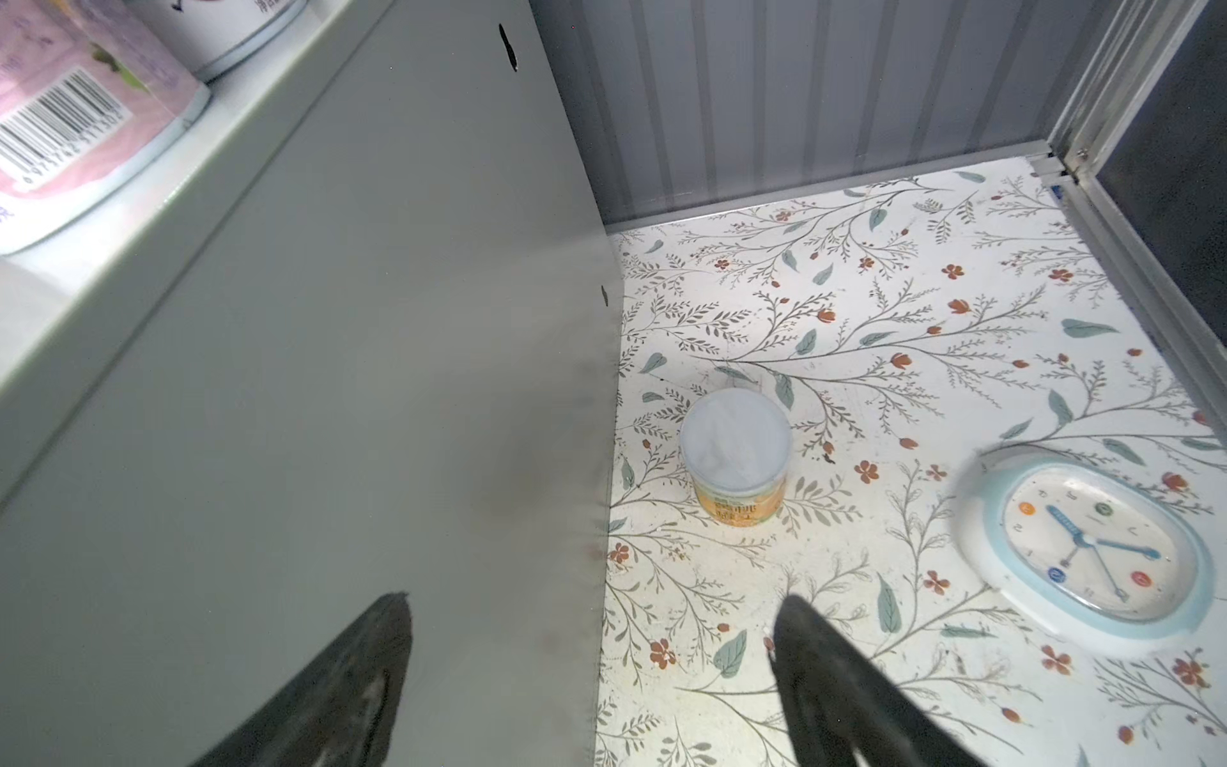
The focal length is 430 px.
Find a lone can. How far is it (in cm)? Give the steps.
Pixel: (735, 457)
Endpoints: (682, 457), (790, 457)
Size in pixels = 790 − 682 = 108 px
True size ≈ 7.0 cm
Depth = focal length × true size ÷ size in pixels = 430 × 7.0 ÷ 108 = 27.9 cm
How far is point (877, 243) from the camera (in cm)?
44.8
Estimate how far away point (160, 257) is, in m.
0.092
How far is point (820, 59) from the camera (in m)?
0.437
